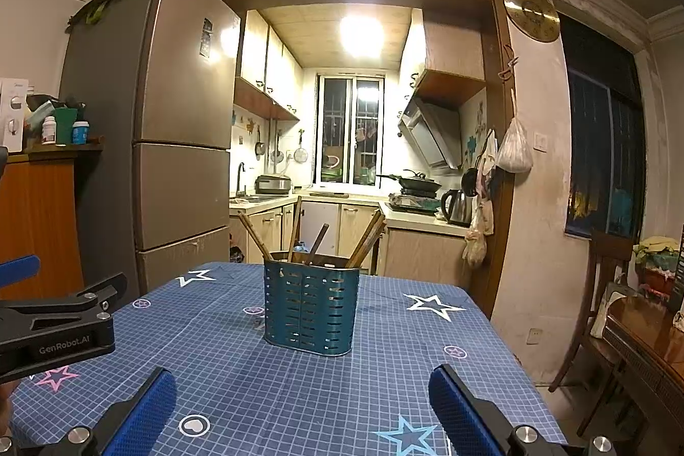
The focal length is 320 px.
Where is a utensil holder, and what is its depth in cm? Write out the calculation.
Pixel: (309, 300)
Edge pixels: (265, 300), (355, 308)
Size in the image = √((355 − 265)² + (308 − 300)²) = 90 px
Real size ≈ 14.0 cm
Depth = focal length × real size ÷ size in the image = 320 × 14.0 ÷ 90 = 49.8 cm
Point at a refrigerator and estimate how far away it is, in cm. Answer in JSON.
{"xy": [150, 71], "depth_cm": 74.8}
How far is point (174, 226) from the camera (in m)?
1.042
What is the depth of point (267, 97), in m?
2.290
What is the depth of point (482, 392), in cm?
37.0
